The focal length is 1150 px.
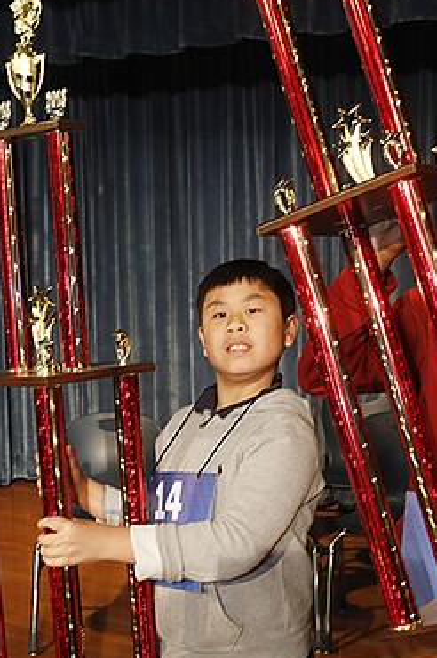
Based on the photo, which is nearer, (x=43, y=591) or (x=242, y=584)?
(x=242, y=584)

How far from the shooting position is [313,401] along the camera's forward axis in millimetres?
5044

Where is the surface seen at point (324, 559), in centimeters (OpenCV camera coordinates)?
(37, 81, 403)

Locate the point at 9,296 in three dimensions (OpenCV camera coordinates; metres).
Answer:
(-0.31, -0.05, 1.72)

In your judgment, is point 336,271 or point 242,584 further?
point 336,271

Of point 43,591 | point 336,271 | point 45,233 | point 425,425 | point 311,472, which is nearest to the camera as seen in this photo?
point 425,425

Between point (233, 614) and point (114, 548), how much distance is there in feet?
0.86

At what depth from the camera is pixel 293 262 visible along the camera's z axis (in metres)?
1.45

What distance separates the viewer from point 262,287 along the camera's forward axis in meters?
1.73

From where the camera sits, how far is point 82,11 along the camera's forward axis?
5.49 meters

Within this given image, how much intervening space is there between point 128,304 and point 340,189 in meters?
5.68

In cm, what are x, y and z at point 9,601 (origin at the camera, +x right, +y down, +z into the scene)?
(-80, 105, 442)

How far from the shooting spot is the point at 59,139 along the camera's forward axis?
173 cm

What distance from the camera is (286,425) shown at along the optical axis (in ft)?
5.58

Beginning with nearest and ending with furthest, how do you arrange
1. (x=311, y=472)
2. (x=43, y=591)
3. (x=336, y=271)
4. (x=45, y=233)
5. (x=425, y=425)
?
(x=425, y=425)
(x=311, y=472)
(x=43, y=591)
(x=336, y=271)
(x=45, y=233)

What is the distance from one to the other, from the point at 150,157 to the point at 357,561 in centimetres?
308

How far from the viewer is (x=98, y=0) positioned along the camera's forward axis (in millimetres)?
5446

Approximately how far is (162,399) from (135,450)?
5232 millimetres

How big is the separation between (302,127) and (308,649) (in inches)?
33.1

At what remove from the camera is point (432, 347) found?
1644mm

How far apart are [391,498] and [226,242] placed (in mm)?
3069

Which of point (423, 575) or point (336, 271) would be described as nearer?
point (423, 575)

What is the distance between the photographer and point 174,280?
22.7 ft
